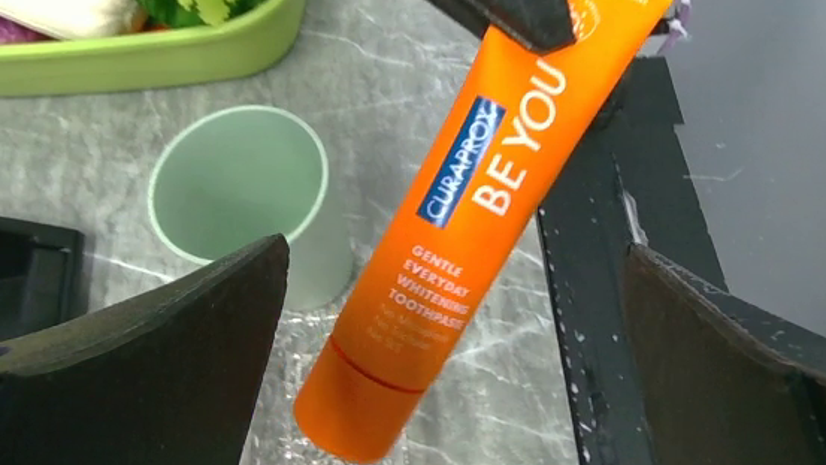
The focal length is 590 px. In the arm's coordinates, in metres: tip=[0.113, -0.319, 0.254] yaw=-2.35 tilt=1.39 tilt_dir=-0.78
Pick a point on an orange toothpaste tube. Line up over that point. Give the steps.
Orange toothpaste tube: at (523, 111)
Going straight down, the gripper lands at: (452, 255)
Gap right in the image ≈ 0.018 m
Gap up in the image ≈ 0.026 m
Image right, in the arm's axes = (cos(yaw), sin(yaw)) = (cos(-2.35), sin(-2.35)) = (-0.703, -0.711)
Image up, in the arm's axes = (-sin(yaw), cos(yaw)) = (0.711, -0.703)
Move = gap right * image right + gap up * image up = 0.018 * (-0.703, -0.711) + 0.026 * (0.711, -0.703) = (0.006, -0.031) m
Target = tip + move = (0.113, -0.319) + (0.006, -0.031) = (0.119, -0.350) m
Distance to move = sqrt(0.006^2 + (-0.031)^2) = 0.032 m
Lined up to begin with (within 0.02 m)? 0.032 >= 0.02, so no
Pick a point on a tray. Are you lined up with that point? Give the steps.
Tray: at (244, 47)
Going straight down, the gripper lands at: (452, 255)
Gap right in the image ≈ -0.170 m
Gap up in the image ≈ 0.237 m
Image right, in the arm's axes = (cos(yaw), sin(yaw)) = (cos(-2.35), sin(-2.35)) = (-0.703, -0.711)
Image up, in the arm's axes = (-sin(yaw), cos(yaw)) = (0.711, -0.703)
Move = gap right * image right + gap up * image up = -0.170 * (-0.703, -0.711) + 0.237 * (0.711, -0.703) = (0.288, -0.046) m
Target = tip + move = (0.113, -0.319) + (0.288, -0.046) = (0.401, -0.365) m
Distance to move = sqrt(0.288^2 + (-0.046)^2) = 0.292 m
Lined up (within 0.02 m)? 0.292 >= 0.02, so no
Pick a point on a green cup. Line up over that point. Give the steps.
Green cup: at (241, 178)
Going straight down, the gripper lands at: (452, 255)
Gap right in the image ≈ -0.135 m
Gap up in the image ≈ 0.110 m
Image right, in the arm's axes = (cos(yaw), sin(yaw)) = (cos(-2.35), sin(-2.35)) = (-0.703, -0.711)
Image up, in the arm's axes = (-sin(yaw), cos(yaw)) = (0.711, -0.703)
Move = gap right * image right + gap up * image up = -0.135 * (-0.703, -0.711) + 0.110 * (0.711, -0.703) = (0.173, 0.019) m
Target = tip + move = (0.113, -0.319) + (0.173, 0.019) = (0.286, -0.300) m
Distance to move = sqrt(0.173^2 + 0.019^2) = 0.174 m
Lined up to begin with (within 0.02 m)? 0.174 >= 0.02, so no
